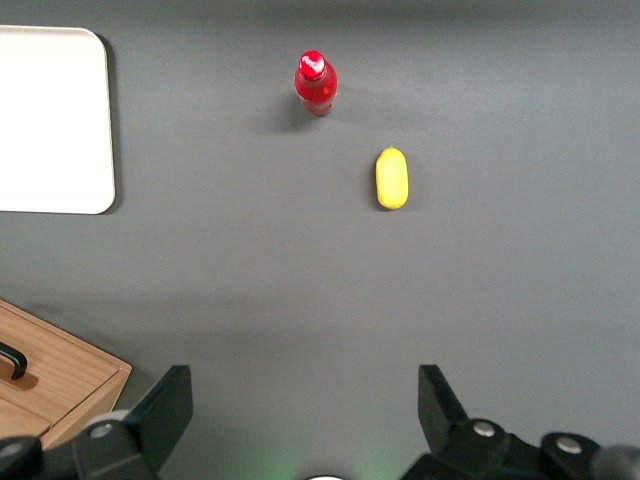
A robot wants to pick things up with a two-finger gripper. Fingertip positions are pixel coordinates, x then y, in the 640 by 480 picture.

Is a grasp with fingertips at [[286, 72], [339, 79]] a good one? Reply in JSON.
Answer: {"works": true}

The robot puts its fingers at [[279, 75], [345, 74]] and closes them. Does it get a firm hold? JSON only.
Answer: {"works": true}

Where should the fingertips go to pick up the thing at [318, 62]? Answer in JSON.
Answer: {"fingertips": [[289, 101], [342, 48]]}

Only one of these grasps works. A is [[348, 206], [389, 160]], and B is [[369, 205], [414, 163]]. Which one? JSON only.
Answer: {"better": "B", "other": "finger_hits_object"}

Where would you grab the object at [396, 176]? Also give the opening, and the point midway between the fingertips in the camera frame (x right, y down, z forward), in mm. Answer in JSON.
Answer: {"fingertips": [[368, 179], [411, 177]], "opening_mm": 63, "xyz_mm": [96, -91, 566]}

